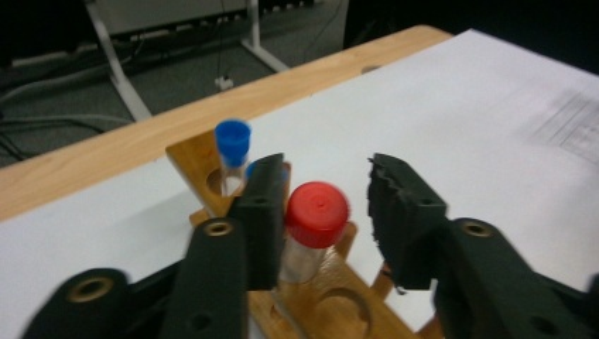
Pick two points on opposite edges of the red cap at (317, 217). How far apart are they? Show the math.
True size ≈ 2.1 cm
Opposite edges: (317, 182), (317, 247)
Size in the image = 247 − 182 = 65 px
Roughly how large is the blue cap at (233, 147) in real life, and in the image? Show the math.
True size ≈ 2.1 cm
Opposite edges: (233, 120), (233, 165)
Size in the image = 165 − 120 = 45 px
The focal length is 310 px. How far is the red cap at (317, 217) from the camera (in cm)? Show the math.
Depth = focal length × true size / size in the image = 310 × 2.1 / 65 = 10.0 cm
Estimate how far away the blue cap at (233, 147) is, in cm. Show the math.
Depth = focal length × true size / size in the image = 310 × 2.1 / 45 = 14.5 cm
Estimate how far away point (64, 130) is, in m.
1.248
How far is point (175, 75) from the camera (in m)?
1.562
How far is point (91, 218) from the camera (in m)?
0.244
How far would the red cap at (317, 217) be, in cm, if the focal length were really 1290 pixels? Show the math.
Depth = focal length × true size / size in the image = 1290 × 2.1 / 65 = 41.7 cm
